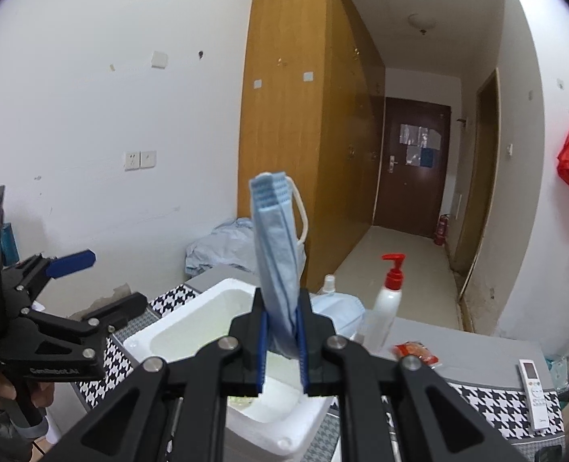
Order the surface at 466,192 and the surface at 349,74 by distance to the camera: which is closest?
surface at 349,74
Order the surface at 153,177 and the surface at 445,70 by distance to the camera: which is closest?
surface at 153,177
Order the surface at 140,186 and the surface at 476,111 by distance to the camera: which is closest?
surface at 140,186
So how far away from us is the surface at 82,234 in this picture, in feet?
2.7
